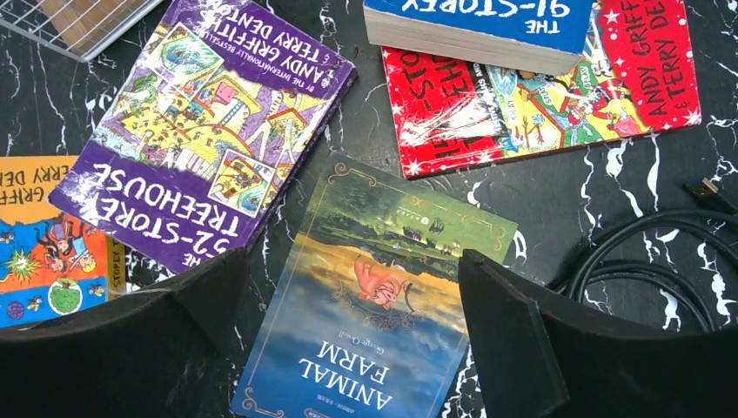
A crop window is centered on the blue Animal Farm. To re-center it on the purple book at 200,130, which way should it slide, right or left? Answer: Left
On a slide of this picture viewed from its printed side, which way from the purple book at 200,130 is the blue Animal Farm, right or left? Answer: Right
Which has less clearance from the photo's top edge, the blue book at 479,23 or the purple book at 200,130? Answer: The blue book
